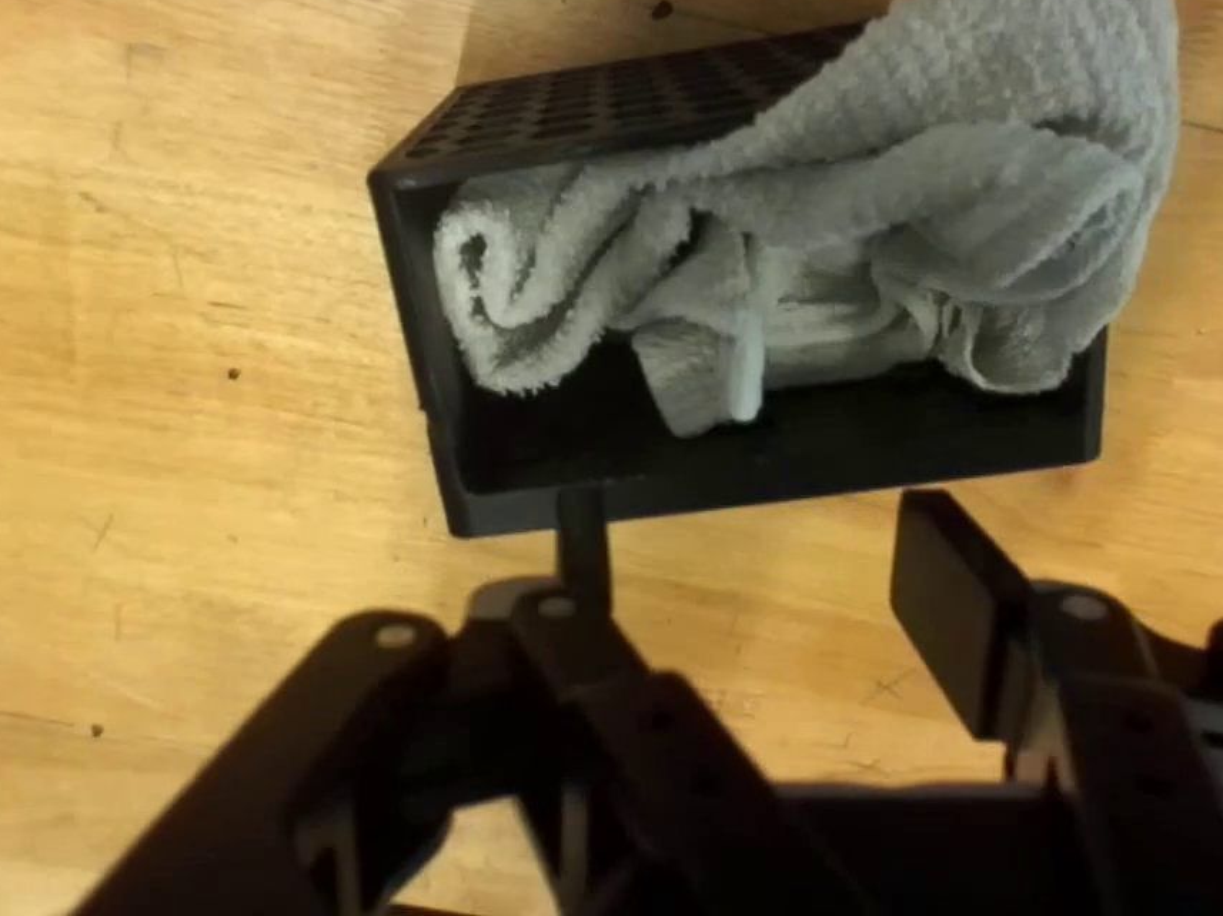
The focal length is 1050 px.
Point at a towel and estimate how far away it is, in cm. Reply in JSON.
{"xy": [906, 226], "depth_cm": 18.7}
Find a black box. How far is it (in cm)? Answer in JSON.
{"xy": [899, 428], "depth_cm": 21.4}
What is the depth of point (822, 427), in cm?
21.8
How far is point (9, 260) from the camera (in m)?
0.34
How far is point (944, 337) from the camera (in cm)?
21.3
